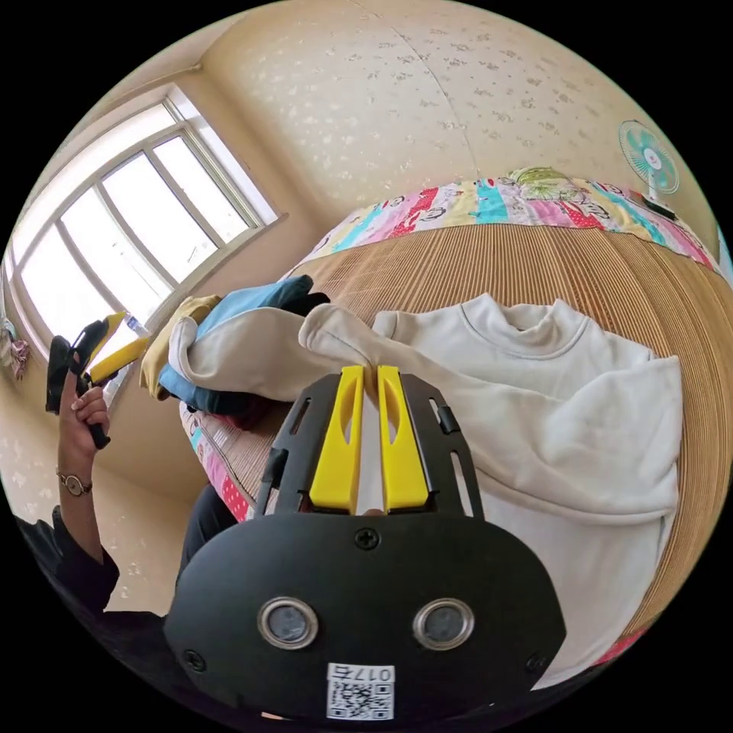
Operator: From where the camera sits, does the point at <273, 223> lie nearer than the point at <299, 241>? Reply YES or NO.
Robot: YES
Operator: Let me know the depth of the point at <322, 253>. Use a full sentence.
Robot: Relative to the camera, the point at <322, 253> sits at a depth of 0.981 m.
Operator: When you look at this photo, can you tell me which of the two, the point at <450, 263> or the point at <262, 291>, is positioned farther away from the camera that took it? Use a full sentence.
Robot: For the point at <450, 263> versus the point at <262, 291>, the deeper object is the point at <450, 263>.
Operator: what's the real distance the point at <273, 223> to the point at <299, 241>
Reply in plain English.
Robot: Straight-line distance, the point at <273, 223> to the point at <299, 241>: 0.273 m.
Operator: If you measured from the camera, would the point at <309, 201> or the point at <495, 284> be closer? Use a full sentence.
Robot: Of the point at <309, 201> and the point at <495, 284>, the shallower in depth is the point at <495, 284>.
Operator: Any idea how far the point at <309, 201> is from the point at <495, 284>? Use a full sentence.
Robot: From the point at <309, 201> to the point at <495, 284> it is 1.837 m.
